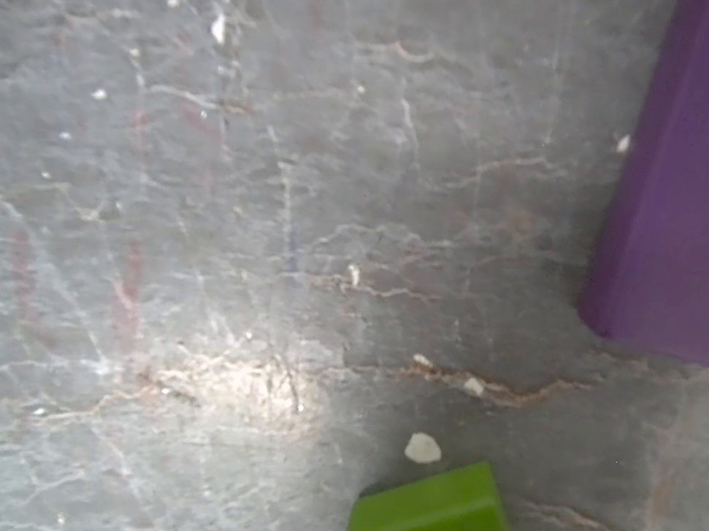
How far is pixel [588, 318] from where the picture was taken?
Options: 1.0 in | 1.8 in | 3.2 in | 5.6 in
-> 3.2 in
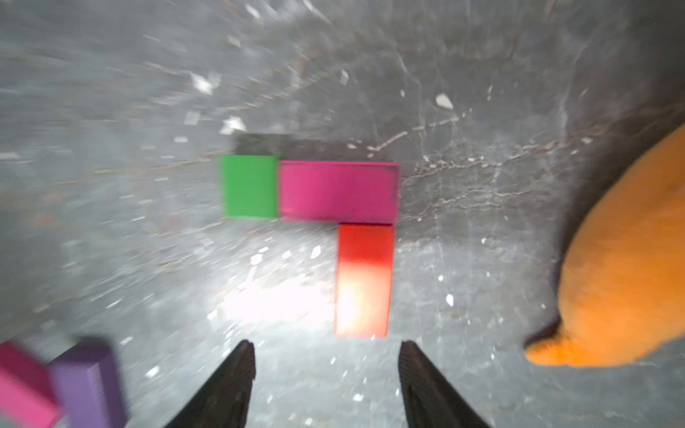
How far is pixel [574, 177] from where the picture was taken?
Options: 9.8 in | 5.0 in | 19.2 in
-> 5.0 in
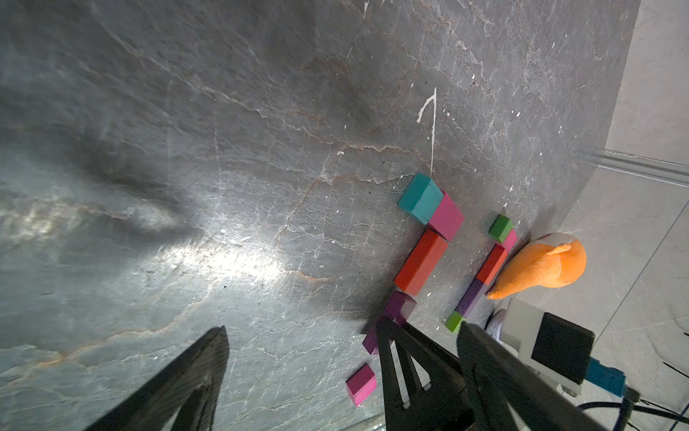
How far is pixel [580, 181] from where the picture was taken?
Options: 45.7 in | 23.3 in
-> 23.3 in
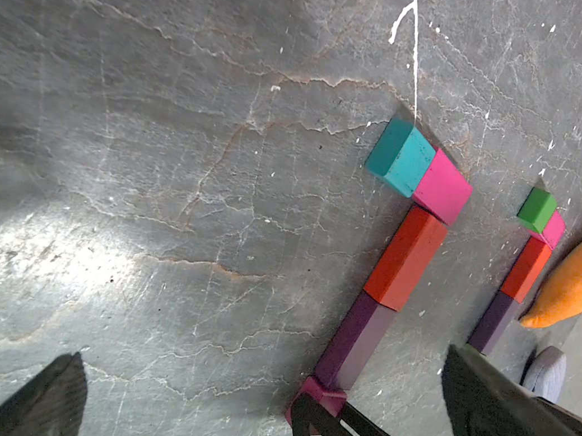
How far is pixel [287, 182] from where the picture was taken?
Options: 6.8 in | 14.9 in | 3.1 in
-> 6.8 in
